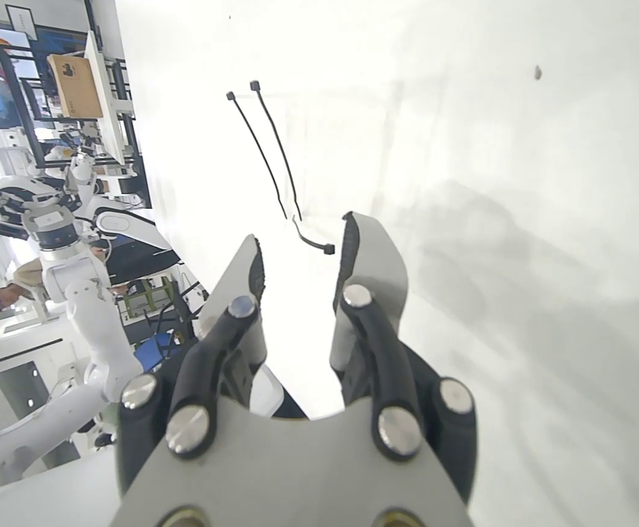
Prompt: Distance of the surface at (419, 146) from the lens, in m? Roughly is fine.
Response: Estimated at 0.12 m.

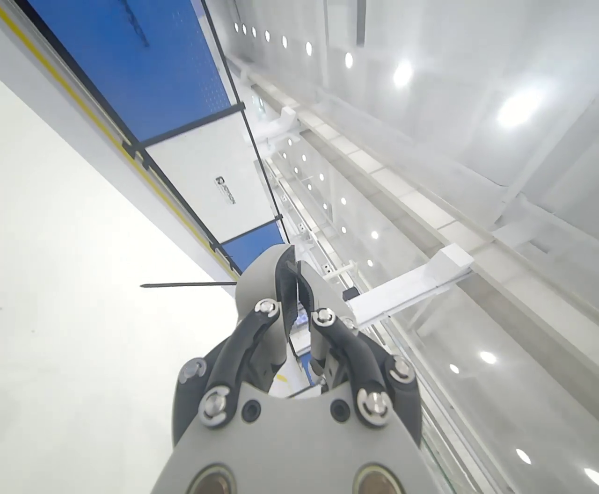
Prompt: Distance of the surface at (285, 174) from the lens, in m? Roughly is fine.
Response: Estimated at 6.21 m.

